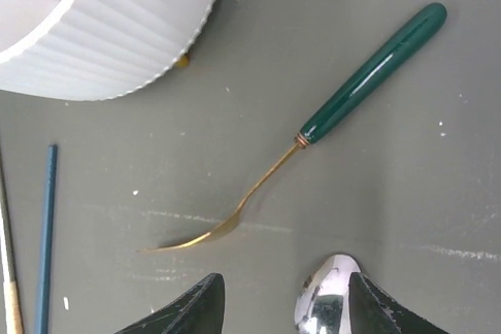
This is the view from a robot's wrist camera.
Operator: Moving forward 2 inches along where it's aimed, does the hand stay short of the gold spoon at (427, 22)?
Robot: Yep
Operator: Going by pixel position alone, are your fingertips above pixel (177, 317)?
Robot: Yep.
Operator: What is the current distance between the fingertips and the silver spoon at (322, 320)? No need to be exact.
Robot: About 3 inches.
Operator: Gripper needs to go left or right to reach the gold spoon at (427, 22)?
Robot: My answer: right.
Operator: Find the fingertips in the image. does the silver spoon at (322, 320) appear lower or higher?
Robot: In the image, the silver spoon at (322, 320) appears lower than the fingertips.
